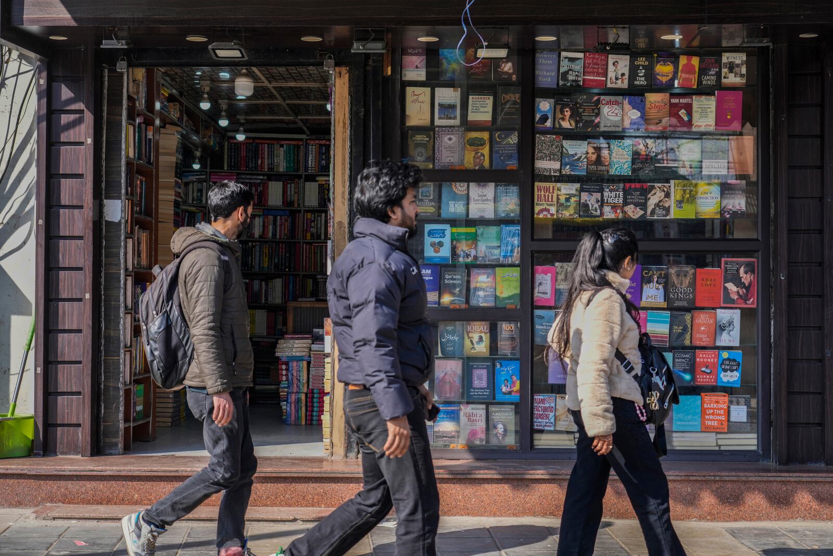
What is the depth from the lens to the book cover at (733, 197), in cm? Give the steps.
Opposite edges: (733, 180), (733, 218)
Real span across the view ≈ 26.4 cm
Apparent span = 218 − 180 = 38 px
Focal length ≈ 810 px
Distance = focal length × real span ÷ apparent span = 810 × 26.4 ÷ 38 = 562.7 cm
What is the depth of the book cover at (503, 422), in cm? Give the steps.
Opposite edges: (501, 405), (502, 445)
Real span across the view ≈ 28.0 cm
Apparent span = √((502 − 501)² + (445 − 405)²) = 40 px
Distance = focal length × real span ÷ apparent span = 810 × 28.0 ÷ 40 = 567.0 cm
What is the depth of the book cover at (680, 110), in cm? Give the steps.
Opposite edges: (681, 94), (680, 130)
Real span across the view ≈ 25.2 cm
Apparent span = √((681 − 680)² + (130 − 94)²) = 36 px
Distance = focal length × real span ÷ apparent span = 810 × 25.2 ÷ 36 = 567.0 cm
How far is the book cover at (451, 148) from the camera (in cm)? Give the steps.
Opposite edges: (449, 127), (449, 169)
Real span across the view ≈ 28.8 cm
Apparent span = 169 − 127 = 42 px
Distance = focal length × real span ÷ apparent span = 810 × 28.8 ÷ 42 = 555.4 cm
